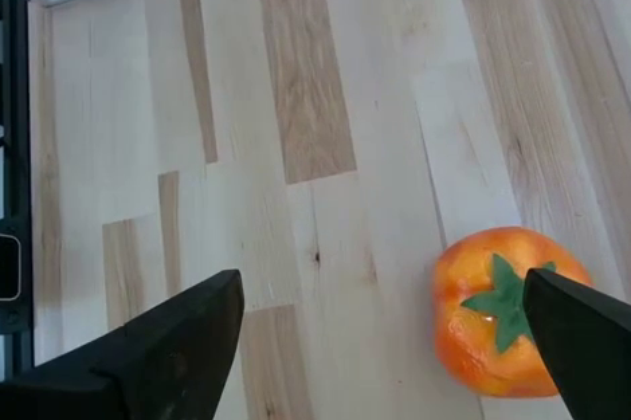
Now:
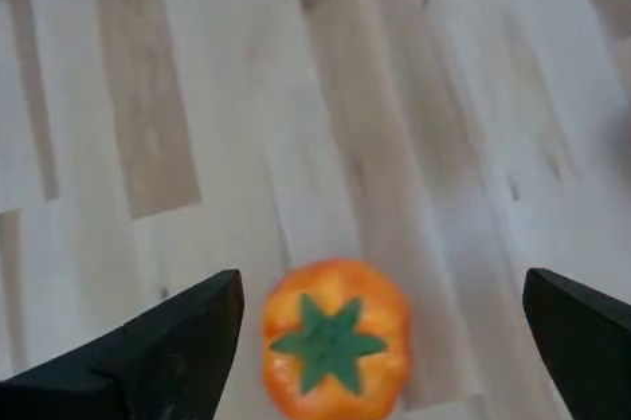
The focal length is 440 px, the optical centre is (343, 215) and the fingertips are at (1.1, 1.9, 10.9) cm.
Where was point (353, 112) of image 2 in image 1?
[512, 87]
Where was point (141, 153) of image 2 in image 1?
[298, 121]
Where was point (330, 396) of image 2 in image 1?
[523, 358]
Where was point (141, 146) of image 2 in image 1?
[298, 114]
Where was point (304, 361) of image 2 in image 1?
[498, 321]
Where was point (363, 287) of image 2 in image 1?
[551, 253]
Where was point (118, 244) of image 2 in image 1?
[273, 207]
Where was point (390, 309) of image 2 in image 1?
[578, 276]
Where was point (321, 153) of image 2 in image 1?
[478, 126]
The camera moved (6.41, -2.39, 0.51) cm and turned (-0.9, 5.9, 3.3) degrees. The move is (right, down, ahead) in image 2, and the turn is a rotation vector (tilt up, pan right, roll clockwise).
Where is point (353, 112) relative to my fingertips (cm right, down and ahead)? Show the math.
In image 1: (512, 87)
Lens distortion: small
Without the rotation = (512, 87) rotated by (0.9, -5.9, -3.3) degrees = (455, 76)
Disparity in x = 455 - 353 = 102 px
Pixels from centre = 455 - 343 = 112 px
Depth = (focal length · move right - pixels from centre · move ahead) / disparity = (440 · 6.41 - 112 · 0.51) / 102 = (2820.4 - 57.12) / 102 = 2763.28 / 102 = 27.1 cm
Right of the camera = (x - centre x) · depth / focal length = (353 - 343) · 27.1 / 440 = 0.6 cm
Down from the camera = (y - centre y) · depth / focal length = (112 - 215) · 27.1 / 440 = -6.3 cm
Offset = (right, down, depth) - fingertips = (0.6, -6.3, 27.1) - (1.1, 1.9, 10.9) = (-0.5, -8.2, 16.2) cm
If I closed now, would that point be between the fingertips? no
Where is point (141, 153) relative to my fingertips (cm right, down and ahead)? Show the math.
In image 1: (298, 121)
Lens distortion: small
Without the rotation = (298, 121) rotated by (0.9, -5.9, -3.3) degrees = (246, 116)
Disparity in x = 246 - 141 = 105 px
Pixels from centre = 246 - 343 = -97 px
Depth = (focal length · move right - pixels from centre · move ahead) / disparity = (440 · 6.41 - (-97) · 0.51) / 105 = (2820.4 - (-49.47)) / 105 = 2869.87 / 105 = 27.3 cm
Right of the camera = (x - centre x) · depth / focal length = (141 - 343) · 27.3 / 440 = -12.5 cm
Down from the camera = (y - centre y) · depth / focal length = (153 - 215) · 27.3 / 440 = -3.8 cm
Offset = (right, down, depth) - fingertips = (-12.5, -3.8, 27.3) - (1.1, 1.9, 10.9) = (-13.6, -5.7, 16.4) cm
If I closed now, would that point be between the fingertips? no
